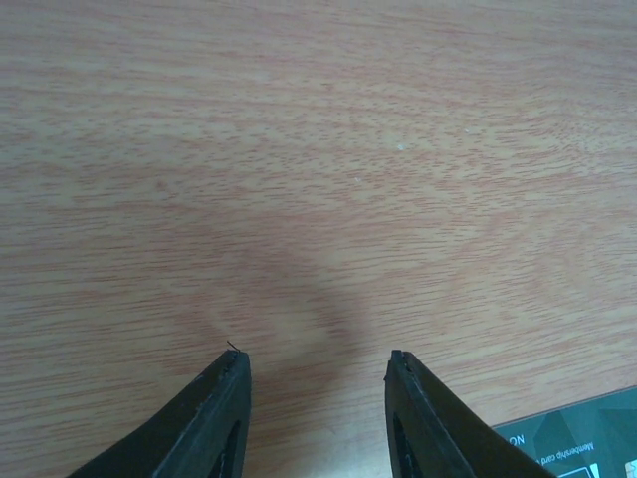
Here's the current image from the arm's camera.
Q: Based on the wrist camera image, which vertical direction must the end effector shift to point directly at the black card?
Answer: down
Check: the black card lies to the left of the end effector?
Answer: nope
